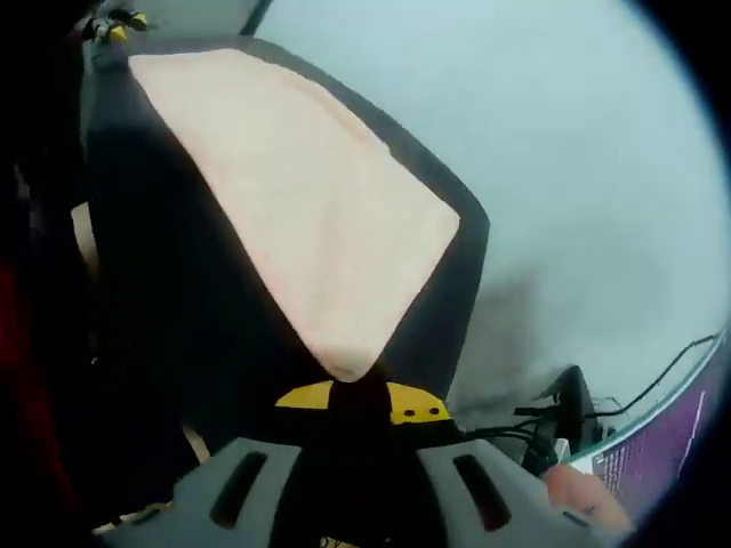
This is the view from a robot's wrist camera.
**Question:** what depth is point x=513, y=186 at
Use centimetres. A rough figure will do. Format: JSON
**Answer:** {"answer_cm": 53}

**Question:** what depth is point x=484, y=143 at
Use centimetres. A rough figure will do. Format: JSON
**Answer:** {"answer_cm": 52}

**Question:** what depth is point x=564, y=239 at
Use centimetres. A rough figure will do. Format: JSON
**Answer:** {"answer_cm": 50}

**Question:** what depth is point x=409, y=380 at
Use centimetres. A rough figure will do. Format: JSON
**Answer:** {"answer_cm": 18}

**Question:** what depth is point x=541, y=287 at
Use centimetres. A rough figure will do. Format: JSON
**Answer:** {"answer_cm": 60}

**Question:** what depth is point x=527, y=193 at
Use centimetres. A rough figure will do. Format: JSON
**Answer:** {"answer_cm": 52}

